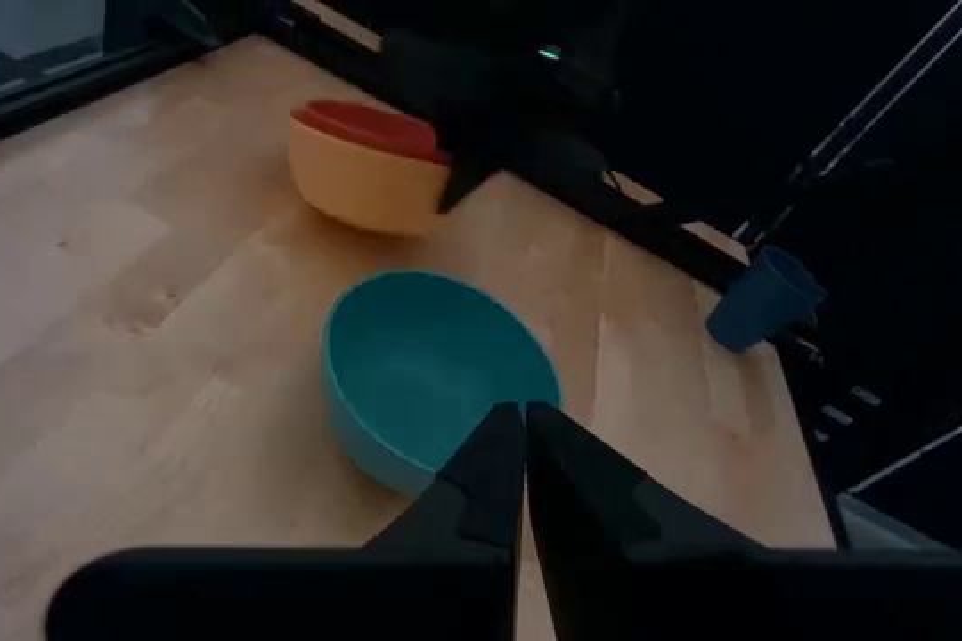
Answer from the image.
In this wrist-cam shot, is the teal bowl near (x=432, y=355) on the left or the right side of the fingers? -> left
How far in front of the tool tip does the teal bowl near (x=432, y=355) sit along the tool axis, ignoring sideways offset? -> approximately 0.264 m
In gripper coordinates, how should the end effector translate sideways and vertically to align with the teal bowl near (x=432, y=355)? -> left: 0.034 m and down: 0.097 m
